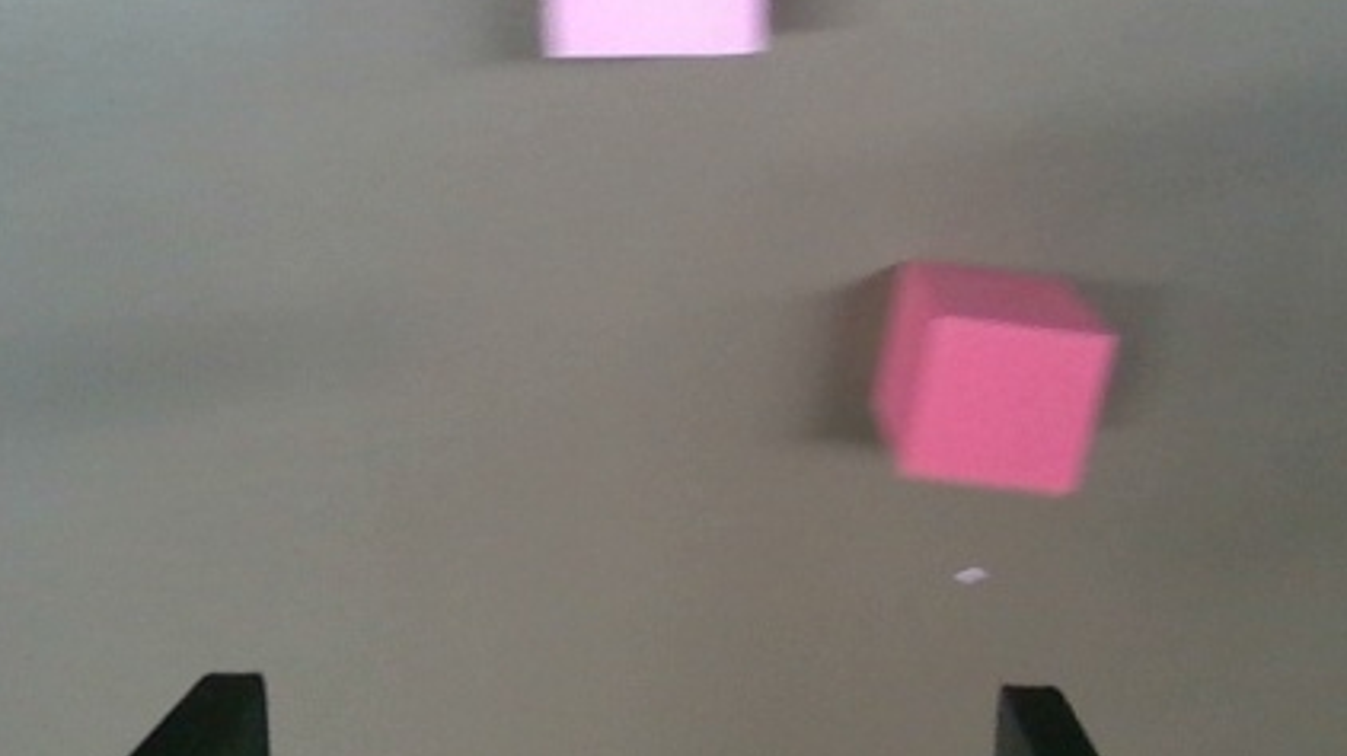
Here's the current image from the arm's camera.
**For my lab report, what is the width of the pink block at (997, 362) (centimetres)? Return JSON.**
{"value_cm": 8.0}

**So how far away from us is the pink block at (997, 362) in this picture (centimetres)? Return JSON.**
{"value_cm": 41.3}

